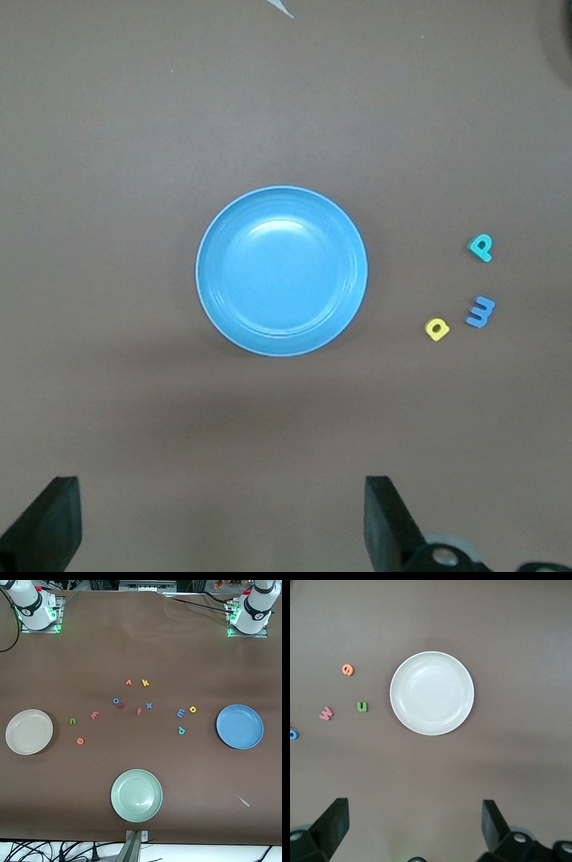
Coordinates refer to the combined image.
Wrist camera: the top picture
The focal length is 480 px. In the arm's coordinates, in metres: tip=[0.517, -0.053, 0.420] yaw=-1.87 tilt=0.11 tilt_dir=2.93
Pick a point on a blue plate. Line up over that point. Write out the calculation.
Blue plate: pixel (283, 269)
Spot straight below the gripper: (242, 289)
Gap right in the picture ≈ 0.050 m
Gap up in the picture ≈ 0.023 m
Picture right, in the arm's axes = (cos(yaw), sin(yaw)) = (cos(-1.87), sin(-1.87)) = (-0.295, -0.956)
Picture up, in the arm's axes = (-sin(yaw), cos(yaw)) = (0.956, -0.295)
Move = gap right × picture right + gap up × picture up = 0.050 × (-0.295, -0.956) + 0.023 × (0.956, -0.295) = (0.007, -0.055) m
Target = tip + move = (0.517, -0.053) + (0.007, -0.055) = (0.524, -0.108) m
Distance to move = √(0.007² + (-0.055)²) = 0.055 m
Lined up before moving (within 0.02 m)? 0.055 ≥ 0.02, so no
